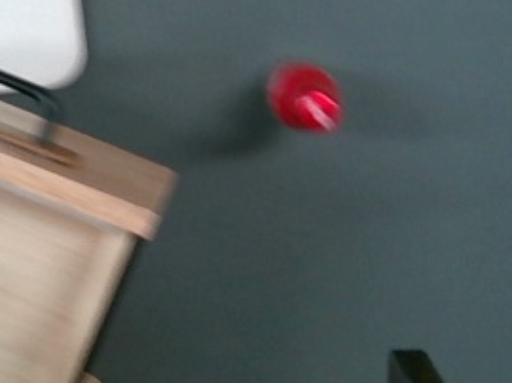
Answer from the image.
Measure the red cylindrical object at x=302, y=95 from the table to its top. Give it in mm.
It's 158 millimeters tall.
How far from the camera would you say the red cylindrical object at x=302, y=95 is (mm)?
534 millimeters or so.
